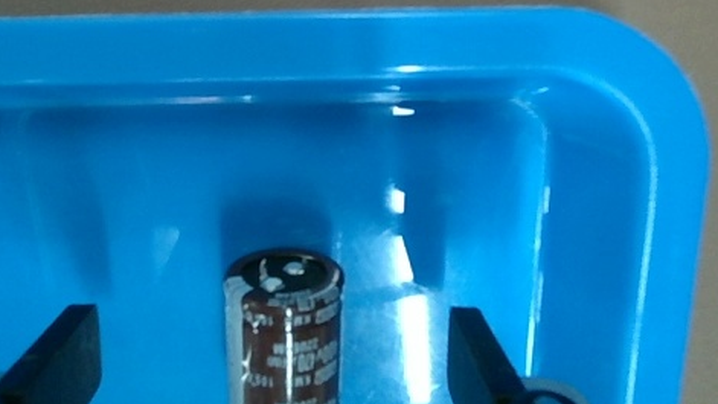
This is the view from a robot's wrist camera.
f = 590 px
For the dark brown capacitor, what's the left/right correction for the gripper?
right: 0.004 metres

